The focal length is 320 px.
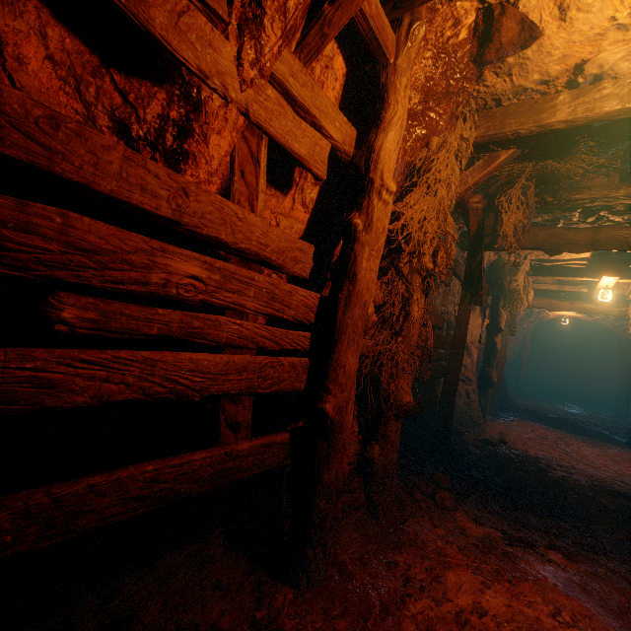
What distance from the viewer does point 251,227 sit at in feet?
5.73

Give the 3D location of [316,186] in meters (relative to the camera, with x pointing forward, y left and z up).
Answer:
(2.49, -0.01, 1.02)

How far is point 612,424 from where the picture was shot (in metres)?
13.3

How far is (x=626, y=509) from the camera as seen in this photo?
13.8 feet

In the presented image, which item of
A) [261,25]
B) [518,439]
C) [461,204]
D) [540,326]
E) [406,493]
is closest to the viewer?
[261,25]

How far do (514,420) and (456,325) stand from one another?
621 cm

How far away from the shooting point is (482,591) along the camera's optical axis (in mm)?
2355

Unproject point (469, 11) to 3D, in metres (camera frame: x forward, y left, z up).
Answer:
(2.57, -1.26, 2.48)

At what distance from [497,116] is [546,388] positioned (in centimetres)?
2312

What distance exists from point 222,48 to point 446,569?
3794 mm

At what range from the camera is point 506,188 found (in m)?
4.35

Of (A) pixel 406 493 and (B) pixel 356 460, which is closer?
(B) pixel 356 460

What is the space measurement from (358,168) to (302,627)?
3.11m

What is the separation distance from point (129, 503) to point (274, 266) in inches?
54.0

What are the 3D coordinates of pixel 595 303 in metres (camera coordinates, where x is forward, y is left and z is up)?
(9.27, -8.21, 0.36)

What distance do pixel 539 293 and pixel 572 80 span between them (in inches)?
435

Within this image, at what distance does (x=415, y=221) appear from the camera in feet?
10.1

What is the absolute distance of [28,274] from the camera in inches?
41.6

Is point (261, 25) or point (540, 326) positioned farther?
point (540, 326)

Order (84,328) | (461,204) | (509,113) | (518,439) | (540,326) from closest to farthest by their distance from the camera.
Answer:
(84,328) → (509,113) → (461,204) → (518,439) → (540,326)

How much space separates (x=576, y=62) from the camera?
282 centimetres

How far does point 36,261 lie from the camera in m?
1.07

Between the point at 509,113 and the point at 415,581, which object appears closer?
the point at 415,581
